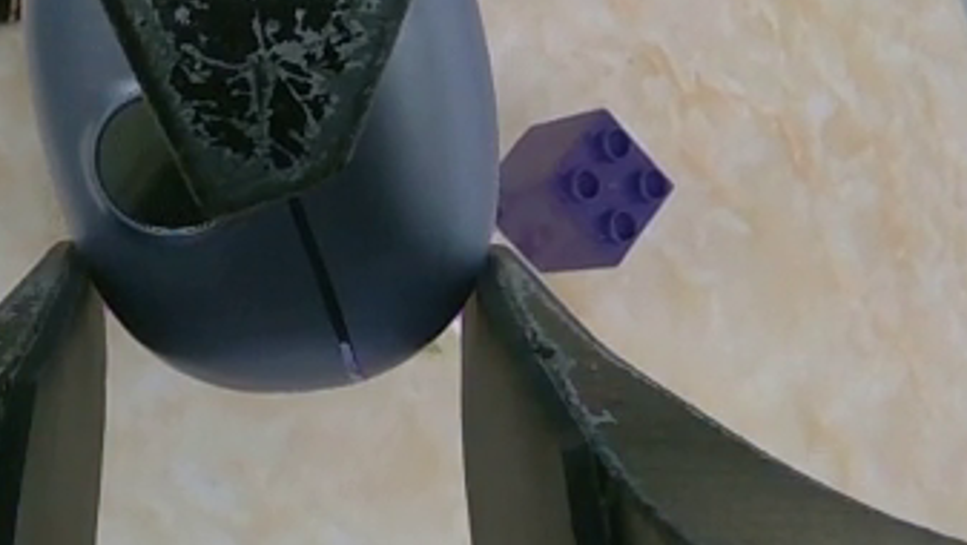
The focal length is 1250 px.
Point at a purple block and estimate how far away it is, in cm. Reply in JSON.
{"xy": [583, 190], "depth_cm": 33.7}
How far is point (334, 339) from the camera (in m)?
0.12
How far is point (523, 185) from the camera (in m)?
0.34
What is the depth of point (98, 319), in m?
0.13
